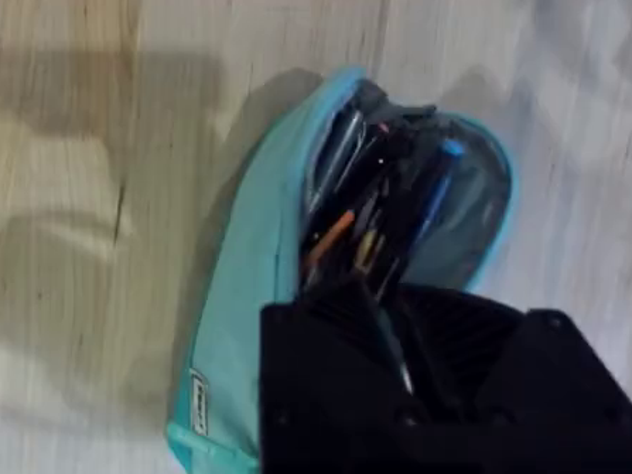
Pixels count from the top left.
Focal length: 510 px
the surface at (163,377) z distance from camera (cm)	27.9
farther one between the surface at (287,176) and the surface at (57,173)	surface at (57,173)
the surface at (369,71) z-depth (cm)	30.4
the surface at (34,370) depth from viewpoint (cm)	25.3
